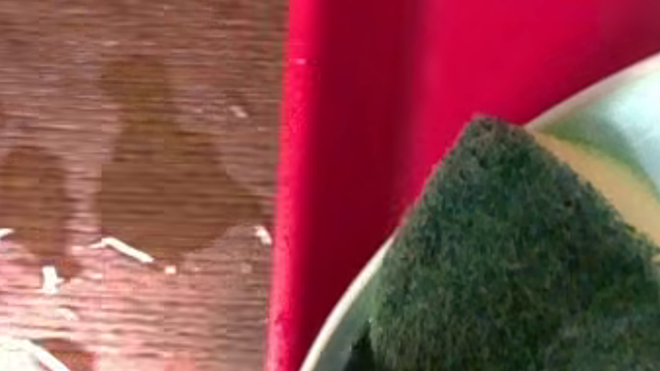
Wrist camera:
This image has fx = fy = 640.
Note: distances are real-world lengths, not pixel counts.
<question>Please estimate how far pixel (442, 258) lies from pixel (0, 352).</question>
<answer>10.2 cm</answer>
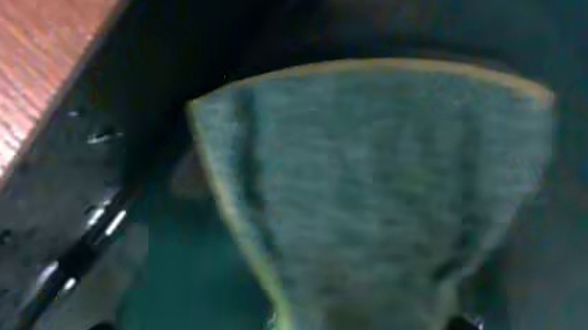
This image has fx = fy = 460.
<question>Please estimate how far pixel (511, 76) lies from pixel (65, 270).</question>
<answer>10.0 cm</answer>
